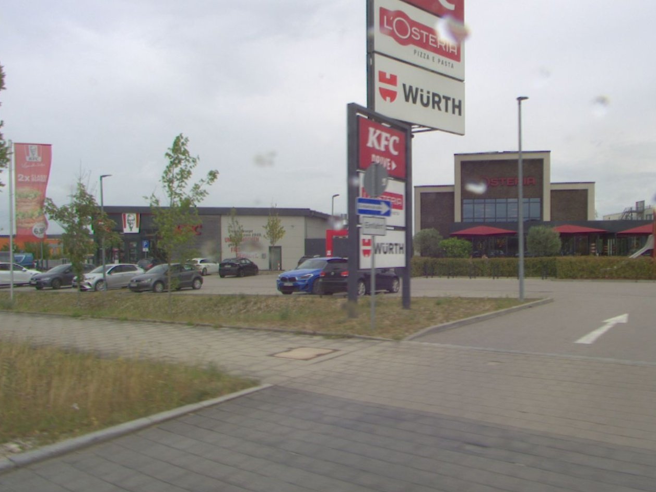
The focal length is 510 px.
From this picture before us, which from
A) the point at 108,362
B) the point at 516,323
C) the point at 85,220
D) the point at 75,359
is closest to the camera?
the point at 108,362

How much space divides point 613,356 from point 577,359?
498 millimetres

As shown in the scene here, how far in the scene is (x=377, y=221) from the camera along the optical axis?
9.19 metres

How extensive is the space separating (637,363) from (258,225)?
47030 mm

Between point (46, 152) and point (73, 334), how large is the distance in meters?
15.1

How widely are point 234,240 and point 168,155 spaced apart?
28.3 m

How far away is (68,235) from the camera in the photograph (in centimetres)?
2191

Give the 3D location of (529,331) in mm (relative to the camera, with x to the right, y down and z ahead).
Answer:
(3638, 1486, 8853)

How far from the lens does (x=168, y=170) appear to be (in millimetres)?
18751

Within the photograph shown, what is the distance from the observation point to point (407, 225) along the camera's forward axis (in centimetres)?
1268

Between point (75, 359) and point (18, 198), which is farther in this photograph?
point (18, 198)

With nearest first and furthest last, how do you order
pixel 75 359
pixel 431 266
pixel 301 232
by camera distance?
pixel 75 359 → pixel 431 266 → pixel 301 232

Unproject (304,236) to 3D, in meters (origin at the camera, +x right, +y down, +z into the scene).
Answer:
(-2.13, -0.90, 50.34)

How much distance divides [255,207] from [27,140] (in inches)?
1133

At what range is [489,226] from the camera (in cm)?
3851

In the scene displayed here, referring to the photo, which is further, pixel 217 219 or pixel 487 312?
pixel 217 219

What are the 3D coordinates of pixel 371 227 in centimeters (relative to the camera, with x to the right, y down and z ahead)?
(78, -31, 909)

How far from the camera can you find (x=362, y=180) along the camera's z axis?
11095 millimetres

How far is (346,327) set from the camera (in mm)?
9481

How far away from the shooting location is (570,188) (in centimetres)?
4068

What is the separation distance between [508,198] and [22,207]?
3408 cm

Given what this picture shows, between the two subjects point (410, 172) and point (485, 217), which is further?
point (485, 217)

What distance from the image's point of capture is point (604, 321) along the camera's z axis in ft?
32.7
